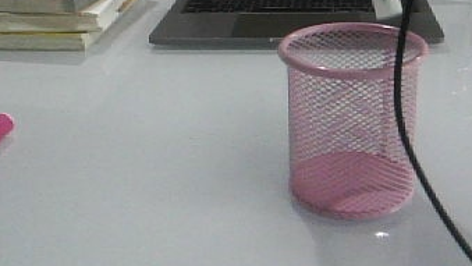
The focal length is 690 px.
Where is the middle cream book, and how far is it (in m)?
(93, 16), 0.697 m
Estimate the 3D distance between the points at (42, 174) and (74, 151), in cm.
3.6
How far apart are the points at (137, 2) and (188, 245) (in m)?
0.516
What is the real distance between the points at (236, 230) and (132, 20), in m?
0.456
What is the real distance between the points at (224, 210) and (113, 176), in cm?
9.3
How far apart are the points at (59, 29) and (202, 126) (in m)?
0.255
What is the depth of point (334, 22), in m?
0.448
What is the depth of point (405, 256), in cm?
38.3
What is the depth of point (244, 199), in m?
0.439
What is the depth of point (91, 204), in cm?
43.4
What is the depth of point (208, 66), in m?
0.654
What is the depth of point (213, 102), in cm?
57.8
